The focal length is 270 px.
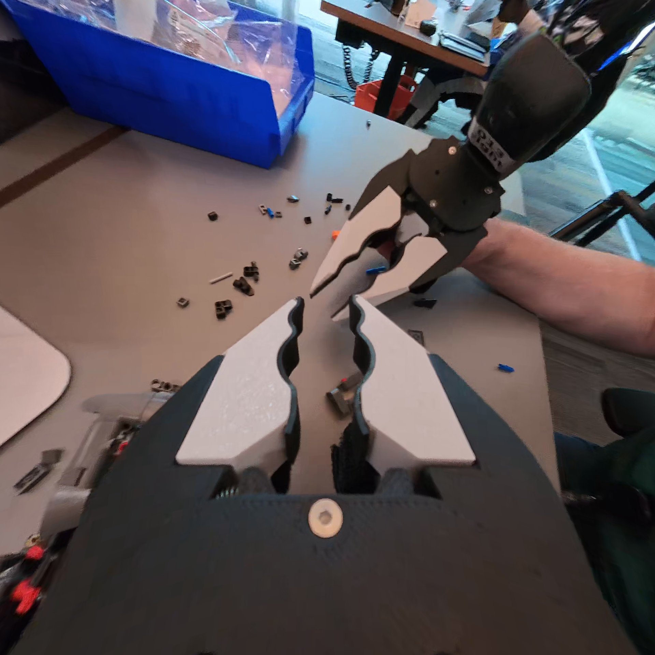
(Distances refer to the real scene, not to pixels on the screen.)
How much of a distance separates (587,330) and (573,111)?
302 mm

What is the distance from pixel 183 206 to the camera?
0.320m

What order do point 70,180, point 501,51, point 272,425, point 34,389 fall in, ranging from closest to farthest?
1. point 272,425
2. point 34,389
3. point 70,180
4. point 501,51

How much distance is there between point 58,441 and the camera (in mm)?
189

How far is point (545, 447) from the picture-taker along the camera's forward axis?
25.3 cm

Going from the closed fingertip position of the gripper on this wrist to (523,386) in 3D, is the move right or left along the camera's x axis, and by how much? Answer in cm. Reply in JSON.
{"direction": "right", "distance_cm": 20.1}

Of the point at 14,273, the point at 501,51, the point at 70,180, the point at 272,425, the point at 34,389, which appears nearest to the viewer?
the point at 272,425

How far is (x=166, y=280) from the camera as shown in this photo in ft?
0.877

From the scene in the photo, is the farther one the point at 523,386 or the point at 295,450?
the point at 523,386

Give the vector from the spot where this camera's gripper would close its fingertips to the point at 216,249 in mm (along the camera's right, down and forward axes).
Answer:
(-121, -69, 146)

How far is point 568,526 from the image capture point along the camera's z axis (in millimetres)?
51

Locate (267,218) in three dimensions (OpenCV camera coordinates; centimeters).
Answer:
(-7.3, -13.3, 33.6)

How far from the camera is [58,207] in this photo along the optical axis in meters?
0.286

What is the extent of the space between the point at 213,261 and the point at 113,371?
5.36 inches

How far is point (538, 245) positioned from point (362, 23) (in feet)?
4.822

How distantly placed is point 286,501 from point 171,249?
0.997 ft

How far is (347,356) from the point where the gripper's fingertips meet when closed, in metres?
0.121

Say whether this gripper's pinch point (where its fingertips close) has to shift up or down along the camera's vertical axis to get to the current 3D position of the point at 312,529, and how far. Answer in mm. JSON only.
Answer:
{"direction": "down", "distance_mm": 51}

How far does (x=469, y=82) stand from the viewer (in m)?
1.347

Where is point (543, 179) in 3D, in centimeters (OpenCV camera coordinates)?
(176.9, -120.8, 225.0)

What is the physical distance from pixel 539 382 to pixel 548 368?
127.3 centimetres

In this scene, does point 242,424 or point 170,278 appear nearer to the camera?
point 242,424

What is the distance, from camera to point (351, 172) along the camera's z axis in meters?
0.421

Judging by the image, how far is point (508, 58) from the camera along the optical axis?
12.8 cm

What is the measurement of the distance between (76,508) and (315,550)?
0.159 m

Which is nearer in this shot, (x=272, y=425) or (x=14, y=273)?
(x=272, y=425)

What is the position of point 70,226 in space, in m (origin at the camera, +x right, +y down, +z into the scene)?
(-0.259, -0.102, 0.277)
